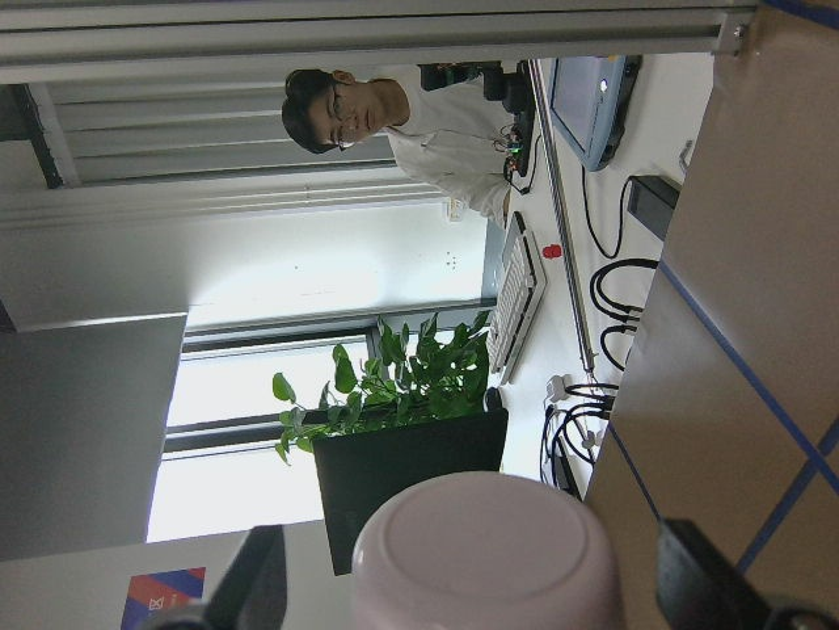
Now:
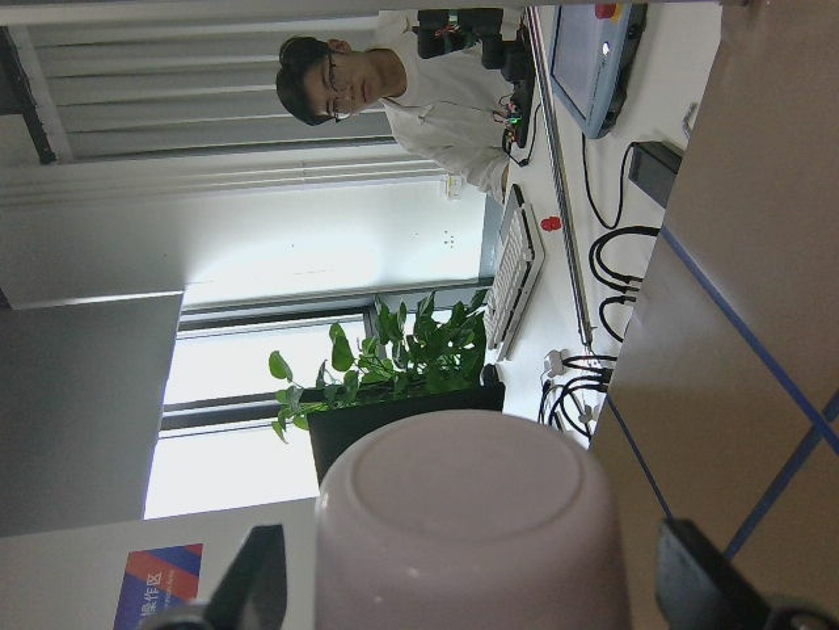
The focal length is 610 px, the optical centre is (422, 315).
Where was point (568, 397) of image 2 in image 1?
[571, 422]
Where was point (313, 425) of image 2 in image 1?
[319, 450]
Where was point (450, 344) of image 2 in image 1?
[453, 365]
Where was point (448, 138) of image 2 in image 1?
[451, 165]
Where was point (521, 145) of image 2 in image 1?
[522, 173]
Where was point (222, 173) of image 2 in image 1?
[226, 197]
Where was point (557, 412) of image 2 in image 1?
[560, 438]
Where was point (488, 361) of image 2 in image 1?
[491, 384]
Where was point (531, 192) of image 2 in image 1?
[532, 219]
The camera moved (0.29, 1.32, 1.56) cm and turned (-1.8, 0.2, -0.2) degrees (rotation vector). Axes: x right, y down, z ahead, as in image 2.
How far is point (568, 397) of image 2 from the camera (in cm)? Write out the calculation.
In image 1: (571, 422)
Lens distortion: small
With the camera's turn undone = (571, 422) rotated by (1.8, -0.2, 0.2) degrees = (568, 403)
Shift in y = 403 - 397 = 6 px, too small to triangulate
Estimated depth ≈ 108.2 cm
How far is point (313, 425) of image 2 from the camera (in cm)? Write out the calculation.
In image 1: (319, 450)
Lens distortion: small
With the camera's turn undone = (319, 450) rotated by (1.8, -0.2, 0.2) degrees = (317, 430)
Shift in y = 430 - 425 = 5 px, too small to triangulate
Estimated depth ≈ 93.8 cm
